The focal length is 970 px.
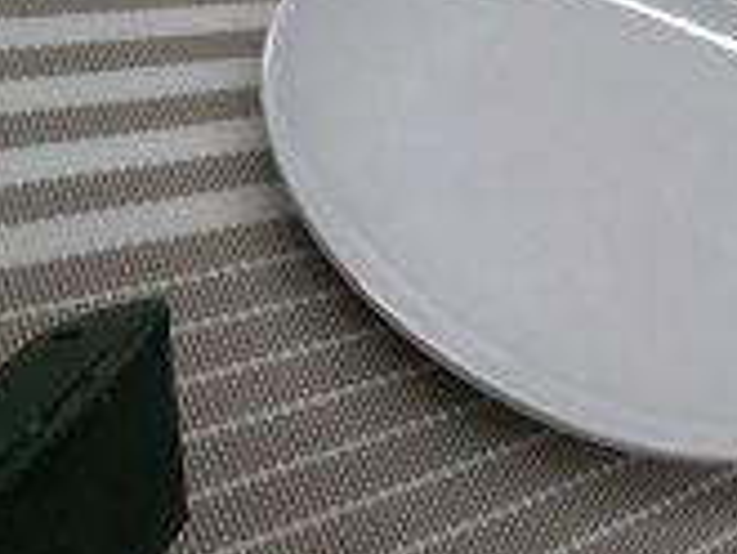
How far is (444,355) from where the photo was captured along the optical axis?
0.205m

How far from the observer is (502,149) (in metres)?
0.273

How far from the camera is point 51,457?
0.073 meters

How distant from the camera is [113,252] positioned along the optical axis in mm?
226

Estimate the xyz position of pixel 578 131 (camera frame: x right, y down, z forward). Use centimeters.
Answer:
(6.3, -4.4, 28.6)

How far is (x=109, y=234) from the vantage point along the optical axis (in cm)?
22.9

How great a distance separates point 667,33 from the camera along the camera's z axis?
0.321 metres

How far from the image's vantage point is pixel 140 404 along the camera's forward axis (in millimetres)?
87

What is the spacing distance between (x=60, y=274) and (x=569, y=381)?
11.3 cm

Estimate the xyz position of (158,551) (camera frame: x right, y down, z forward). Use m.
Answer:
(-0.019, 0.025, 0.091)

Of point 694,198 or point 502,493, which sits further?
point 694,198

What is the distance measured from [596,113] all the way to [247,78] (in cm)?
10.4

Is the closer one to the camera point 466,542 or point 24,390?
point 24,390

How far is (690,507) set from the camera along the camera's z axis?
0.217m

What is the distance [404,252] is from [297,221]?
0.028 meters

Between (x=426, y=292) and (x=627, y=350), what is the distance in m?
0.053

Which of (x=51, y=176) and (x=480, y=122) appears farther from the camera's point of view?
(x=480, y=122)

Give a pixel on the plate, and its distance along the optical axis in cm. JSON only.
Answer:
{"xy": [600, 180], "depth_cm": 27.5}
